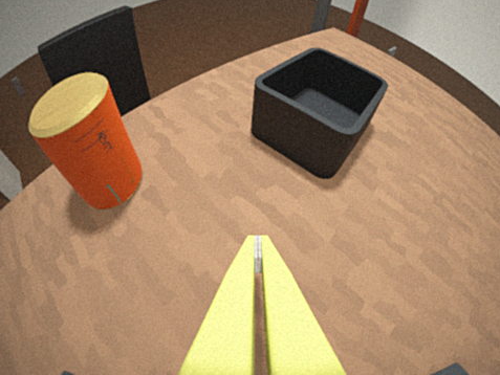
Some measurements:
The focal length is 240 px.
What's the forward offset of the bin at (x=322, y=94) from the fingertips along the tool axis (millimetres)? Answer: About 193 mm.
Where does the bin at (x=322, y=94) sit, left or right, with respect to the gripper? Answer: Right.
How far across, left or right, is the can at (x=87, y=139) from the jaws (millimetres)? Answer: 120 mm left.
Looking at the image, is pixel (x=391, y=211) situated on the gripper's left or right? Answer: Right.
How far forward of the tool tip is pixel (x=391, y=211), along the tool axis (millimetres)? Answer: About 78 mm.
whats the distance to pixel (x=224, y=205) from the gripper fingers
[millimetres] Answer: About 78 mm.
